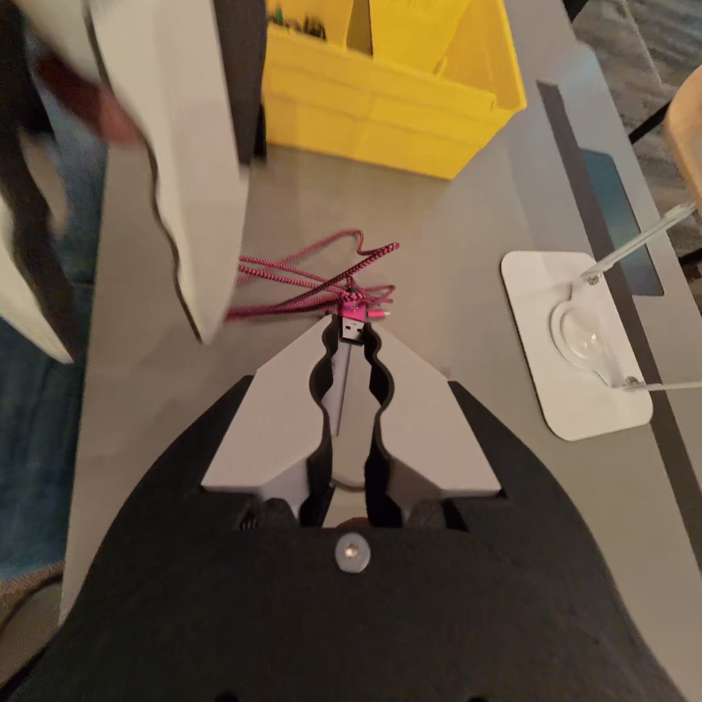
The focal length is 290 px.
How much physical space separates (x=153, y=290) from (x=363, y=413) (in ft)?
0.683

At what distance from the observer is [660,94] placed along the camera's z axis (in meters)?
2.154

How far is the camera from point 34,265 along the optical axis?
0.079 metres

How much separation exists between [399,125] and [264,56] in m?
0.273

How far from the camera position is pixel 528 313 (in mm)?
347

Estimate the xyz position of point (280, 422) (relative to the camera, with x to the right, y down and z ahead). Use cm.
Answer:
(-1.9, 1.9, 7.9)

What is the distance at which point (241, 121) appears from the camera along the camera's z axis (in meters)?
0.081

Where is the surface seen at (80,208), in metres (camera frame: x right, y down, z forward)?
(-0.248, -0.131, 0.271)

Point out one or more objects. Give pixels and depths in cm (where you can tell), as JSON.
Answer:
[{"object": "grey table", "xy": [418, 212], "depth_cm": 34.7}, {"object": "pink USB plug", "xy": [353, 308], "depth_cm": 14.6}, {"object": "yellow bin", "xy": [380, 95], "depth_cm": 26.5}, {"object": "slim grey hub", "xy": [339, 380]}, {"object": "clear stand", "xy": [569, 342]}]

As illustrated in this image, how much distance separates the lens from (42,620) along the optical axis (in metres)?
0.643

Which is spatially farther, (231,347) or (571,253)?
(571,253)

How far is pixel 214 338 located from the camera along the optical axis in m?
0.250

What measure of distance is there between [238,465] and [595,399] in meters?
0.410

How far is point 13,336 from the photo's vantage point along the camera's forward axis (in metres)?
0.231

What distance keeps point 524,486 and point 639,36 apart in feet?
13.206

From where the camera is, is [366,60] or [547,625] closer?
[547,625]

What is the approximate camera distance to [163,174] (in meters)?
0.079

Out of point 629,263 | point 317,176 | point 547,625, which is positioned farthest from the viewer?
point 629,263
